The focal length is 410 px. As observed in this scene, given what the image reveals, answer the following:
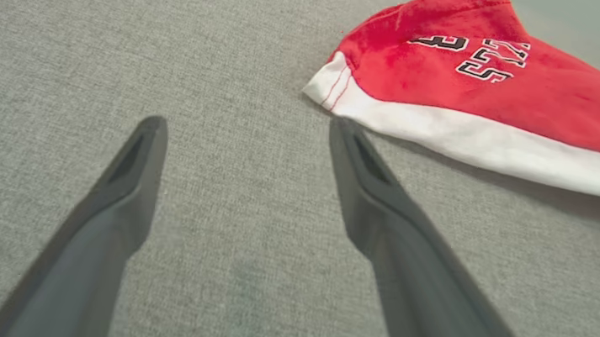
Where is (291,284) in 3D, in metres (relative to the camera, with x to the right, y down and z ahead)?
(-0.004, 0.041, 0.154)

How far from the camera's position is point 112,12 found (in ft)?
0.612

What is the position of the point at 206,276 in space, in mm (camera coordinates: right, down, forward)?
(-32, 37, 144)

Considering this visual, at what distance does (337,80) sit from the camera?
0.201 meters

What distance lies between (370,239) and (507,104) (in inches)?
6.13

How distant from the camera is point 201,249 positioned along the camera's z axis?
14.7 centimetres

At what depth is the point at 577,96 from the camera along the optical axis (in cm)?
21.5

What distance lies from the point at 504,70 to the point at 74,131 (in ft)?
0.685

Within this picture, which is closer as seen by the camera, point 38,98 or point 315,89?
point 38,98

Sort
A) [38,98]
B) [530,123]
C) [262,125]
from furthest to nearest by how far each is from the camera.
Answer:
[530,123]
[262,125]
[38,98]

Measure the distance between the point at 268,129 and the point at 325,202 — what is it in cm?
3.9

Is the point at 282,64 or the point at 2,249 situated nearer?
the point at 2,249

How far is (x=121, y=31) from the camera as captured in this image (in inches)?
7.16

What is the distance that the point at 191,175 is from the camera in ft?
0.519

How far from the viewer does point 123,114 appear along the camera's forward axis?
0.524 feet

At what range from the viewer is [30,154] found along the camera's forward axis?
0.451ft

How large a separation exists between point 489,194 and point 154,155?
0.173 meters

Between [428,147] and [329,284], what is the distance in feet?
0.295

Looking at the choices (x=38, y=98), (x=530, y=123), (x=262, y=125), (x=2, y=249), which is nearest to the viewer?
(x=2, y=249)

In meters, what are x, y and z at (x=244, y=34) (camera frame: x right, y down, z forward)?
(-0.029, -0.072, 0.213)

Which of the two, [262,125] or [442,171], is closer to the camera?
[262,125]

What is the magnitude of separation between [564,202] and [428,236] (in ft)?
0.611

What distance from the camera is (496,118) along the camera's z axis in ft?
0.682
